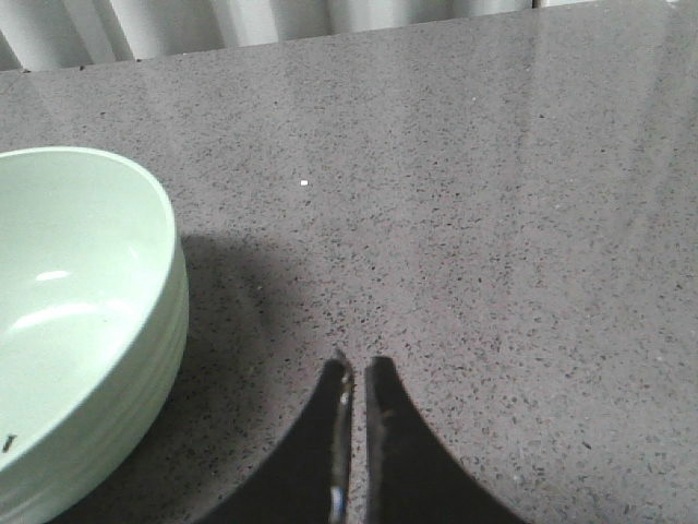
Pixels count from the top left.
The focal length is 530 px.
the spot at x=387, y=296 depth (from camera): 31 cm.
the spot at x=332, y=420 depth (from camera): 9 cm.
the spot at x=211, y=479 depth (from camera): 24 cm.
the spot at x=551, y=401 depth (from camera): 25 cm.
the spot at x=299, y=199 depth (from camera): 38 cm.
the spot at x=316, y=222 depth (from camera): 36 cm.
